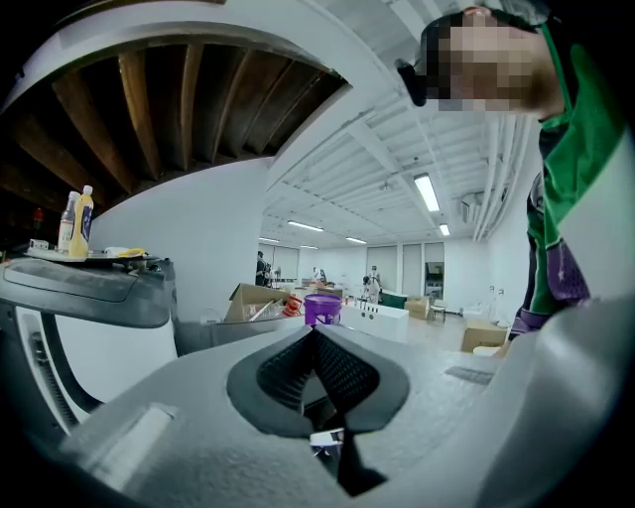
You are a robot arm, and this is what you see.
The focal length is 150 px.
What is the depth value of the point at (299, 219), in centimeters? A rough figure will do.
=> Looks like 422 centimeters.
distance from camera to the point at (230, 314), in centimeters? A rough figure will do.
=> 115 centimeters or so.
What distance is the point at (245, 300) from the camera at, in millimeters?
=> Roughly 1201 millimeters from the viewpoint.
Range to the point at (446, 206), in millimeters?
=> Maybe 2592 millimeters.
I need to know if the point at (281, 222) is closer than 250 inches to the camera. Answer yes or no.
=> Yes.
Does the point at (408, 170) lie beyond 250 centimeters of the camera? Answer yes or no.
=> No.
